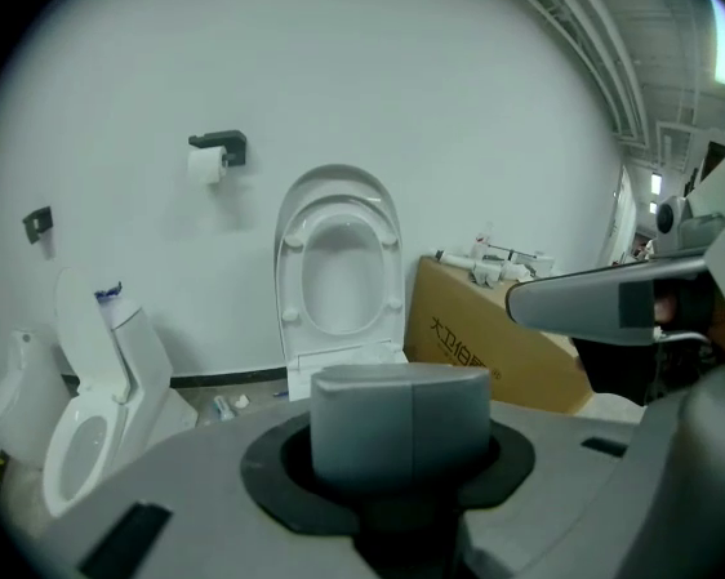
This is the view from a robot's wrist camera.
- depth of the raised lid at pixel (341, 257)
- Around 57.2 centimeters.
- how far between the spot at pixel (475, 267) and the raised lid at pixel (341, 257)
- Around 55.0 centimeters.
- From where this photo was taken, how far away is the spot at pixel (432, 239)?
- Around 87.5 centimeters.
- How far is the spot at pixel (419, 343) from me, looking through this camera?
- Around 93.8 centimeters.
